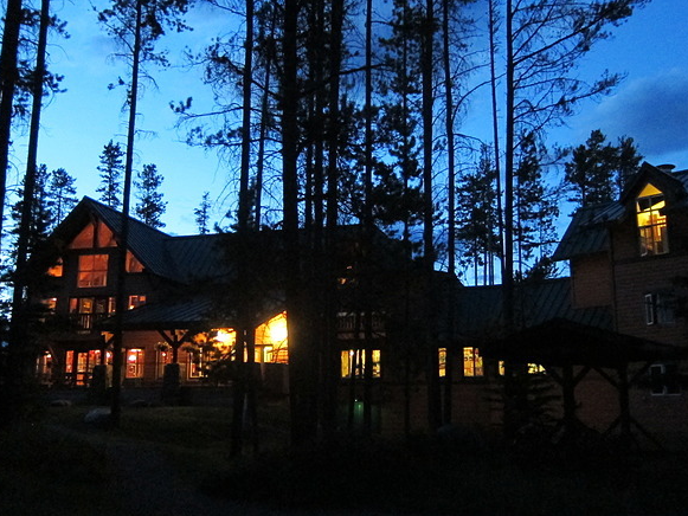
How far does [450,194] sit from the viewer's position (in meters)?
20.9

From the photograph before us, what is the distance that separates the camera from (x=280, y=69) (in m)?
14.8

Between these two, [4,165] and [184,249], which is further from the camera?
[184,249]

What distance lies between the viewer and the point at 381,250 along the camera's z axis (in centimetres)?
1776

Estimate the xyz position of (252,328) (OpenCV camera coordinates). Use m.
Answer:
(-2.11, 1.63, 16.79)

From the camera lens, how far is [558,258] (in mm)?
30480

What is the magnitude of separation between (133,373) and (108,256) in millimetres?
6654

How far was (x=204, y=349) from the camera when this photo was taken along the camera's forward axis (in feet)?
62.2

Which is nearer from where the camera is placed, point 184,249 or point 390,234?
point 390,234

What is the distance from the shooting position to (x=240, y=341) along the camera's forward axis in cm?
1697

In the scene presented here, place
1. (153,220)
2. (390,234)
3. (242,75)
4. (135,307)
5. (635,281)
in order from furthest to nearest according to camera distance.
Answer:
(153,220)
(135,307)
(635,281)
(390,234)
(242,75)

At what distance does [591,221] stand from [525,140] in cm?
994

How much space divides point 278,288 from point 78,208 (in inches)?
1058

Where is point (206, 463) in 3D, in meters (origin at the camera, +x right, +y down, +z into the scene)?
(-2.85, 4.27, 15.08)

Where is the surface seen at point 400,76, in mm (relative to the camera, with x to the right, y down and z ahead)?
(1637, -5231, 20693)

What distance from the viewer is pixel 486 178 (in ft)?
91.6

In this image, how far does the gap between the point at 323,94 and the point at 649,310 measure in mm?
16870

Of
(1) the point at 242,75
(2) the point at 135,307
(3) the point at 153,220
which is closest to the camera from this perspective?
(1) the point at 242,75

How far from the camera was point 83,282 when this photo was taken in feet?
129

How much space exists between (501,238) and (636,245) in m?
6.81

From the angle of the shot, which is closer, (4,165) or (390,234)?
(4,165)

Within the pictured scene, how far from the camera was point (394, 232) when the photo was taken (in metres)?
18.6

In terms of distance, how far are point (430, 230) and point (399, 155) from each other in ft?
7.01
